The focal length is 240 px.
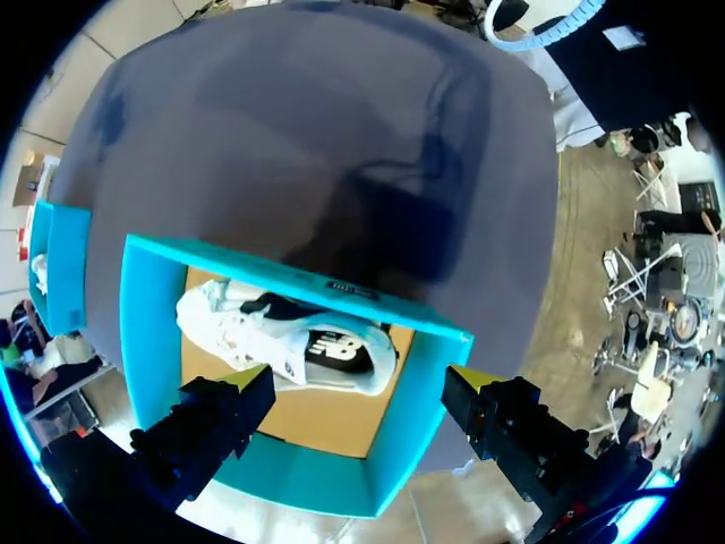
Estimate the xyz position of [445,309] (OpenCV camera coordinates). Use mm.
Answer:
(124, 47, 332)

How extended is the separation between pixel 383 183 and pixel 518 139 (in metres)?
0.292

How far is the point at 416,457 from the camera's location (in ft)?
0.651

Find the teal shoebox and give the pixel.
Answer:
(146,329)

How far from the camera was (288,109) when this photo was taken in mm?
297

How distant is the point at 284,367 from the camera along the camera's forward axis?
213 mm

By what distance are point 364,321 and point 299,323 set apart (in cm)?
6.4

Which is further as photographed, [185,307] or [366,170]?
[366,170]

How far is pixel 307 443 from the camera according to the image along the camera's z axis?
0.327 metres

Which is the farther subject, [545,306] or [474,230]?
[545,306]

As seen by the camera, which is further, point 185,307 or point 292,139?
point 292,139

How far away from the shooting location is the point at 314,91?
297 mm

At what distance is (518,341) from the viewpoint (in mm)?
345

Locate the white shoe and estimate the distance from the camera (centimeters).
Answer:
[261,333], 21.7 centimeters

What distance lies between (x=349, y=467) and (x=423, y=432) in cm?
20.5

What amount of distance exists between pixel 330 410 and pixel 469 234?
341 millimetres

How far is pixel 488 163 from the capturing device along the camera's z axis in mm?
321

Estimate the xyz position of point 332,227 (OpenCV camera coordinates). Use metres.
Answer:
(-0.038, -0.067, 0.315)

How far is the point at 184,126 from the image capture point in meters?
0.285
